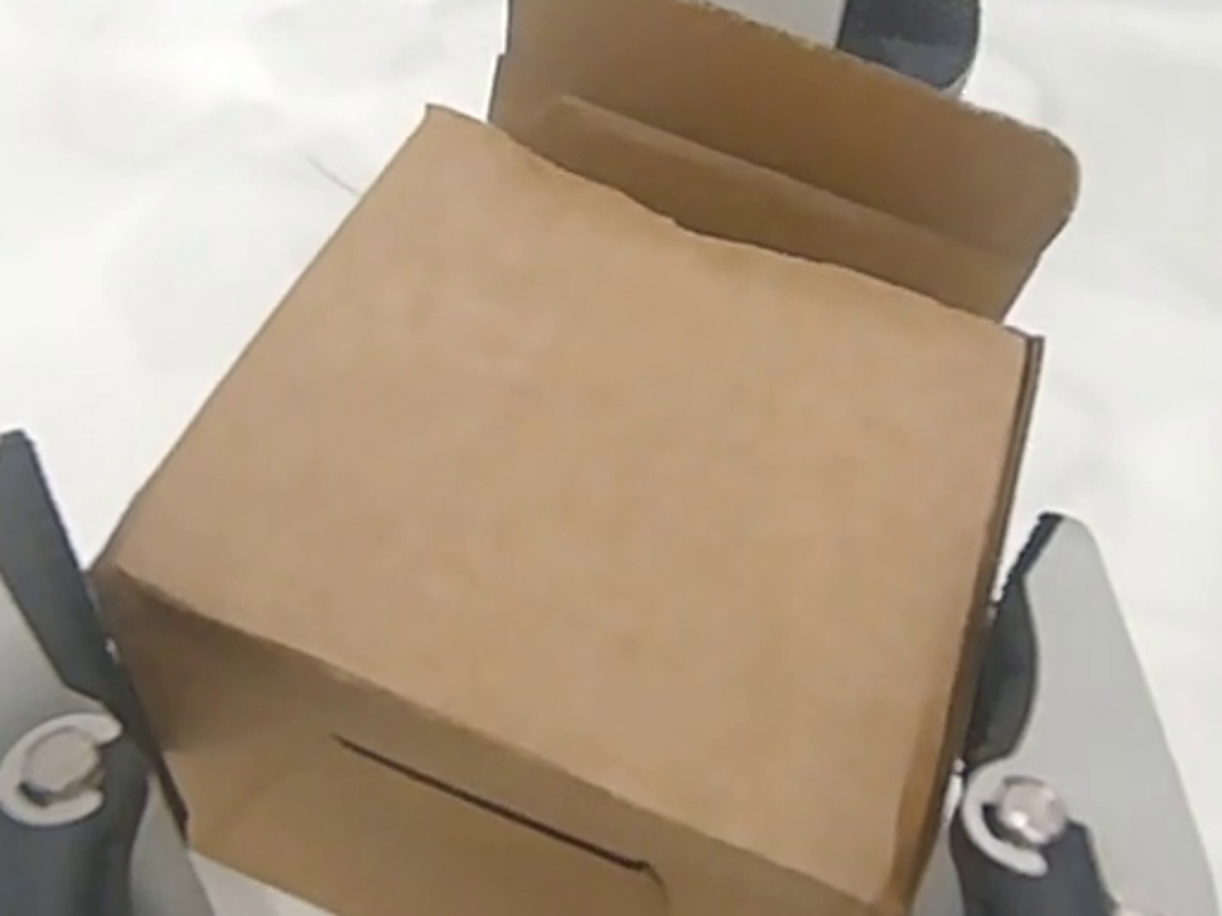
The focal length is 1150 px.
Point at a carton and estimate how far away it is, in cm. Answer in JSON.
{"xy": [584, 498], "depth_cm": 10.8}
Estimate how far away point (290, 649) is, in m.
0.096
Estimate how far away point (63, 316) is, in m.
0.218
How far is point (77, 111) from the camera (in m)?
0.252
